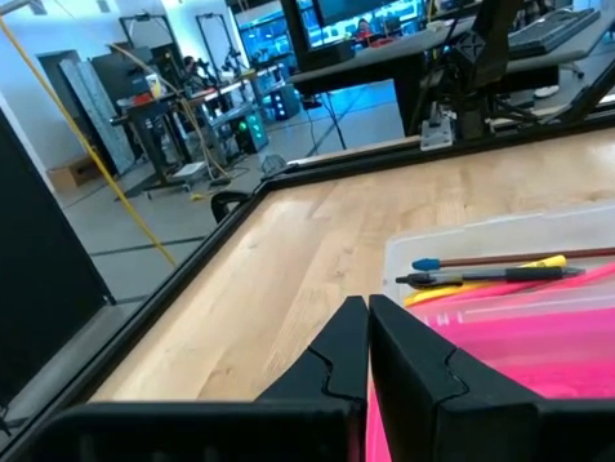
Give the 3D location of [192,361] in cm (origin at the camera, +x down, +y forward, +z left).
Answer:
(11.9, 38.1, 10.4)

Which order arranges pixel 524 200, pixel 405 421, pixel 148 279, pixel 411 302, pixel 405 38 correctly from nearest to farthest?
pixel 405 421 < pixel 411 302 < pixel 524 200 < pixel 405 38 < pixel 148 279

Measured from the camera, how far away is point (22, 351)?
1.863m

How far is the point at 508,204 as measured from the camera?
18.27 inches

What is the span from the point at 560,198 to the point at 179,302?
17.38 inches

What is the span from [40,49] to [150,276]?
2957 mm

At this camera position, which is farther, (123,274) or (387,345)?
(123,274)

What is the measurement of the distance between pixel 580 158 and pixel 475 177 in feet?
0.424

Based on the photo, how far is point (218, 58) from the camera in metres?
4.394

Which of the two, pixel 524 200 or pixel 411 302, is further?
pixel 524 200

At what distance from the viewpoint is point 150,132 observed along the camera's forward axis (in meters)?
3.771

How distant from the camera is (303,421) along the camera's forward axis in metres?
0.035

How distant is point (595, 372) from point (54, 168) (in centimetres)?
477.0

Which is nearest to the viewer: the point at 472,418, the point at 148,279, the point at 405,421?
the point at 472,418

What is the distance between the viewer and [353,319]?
8.8 centimetres

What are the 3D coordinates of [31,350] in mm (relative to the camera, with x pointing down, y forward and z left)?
(535, 1901, 1235)

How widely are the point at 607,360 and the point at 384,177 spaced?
44.7cm

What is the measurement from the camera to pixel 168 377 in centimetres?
37.1

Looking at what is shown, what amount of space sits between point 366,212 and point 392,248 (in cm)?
11.7

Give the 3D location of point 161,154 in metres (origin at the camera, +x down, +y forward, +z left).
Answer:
(-0.698, 3.857, 1.321)

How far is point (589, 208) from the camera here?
407 millimetres

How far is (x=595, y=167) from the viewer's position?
0.482 metres

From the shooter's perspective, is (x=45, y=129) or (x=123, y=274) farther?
(x=45, y=129)
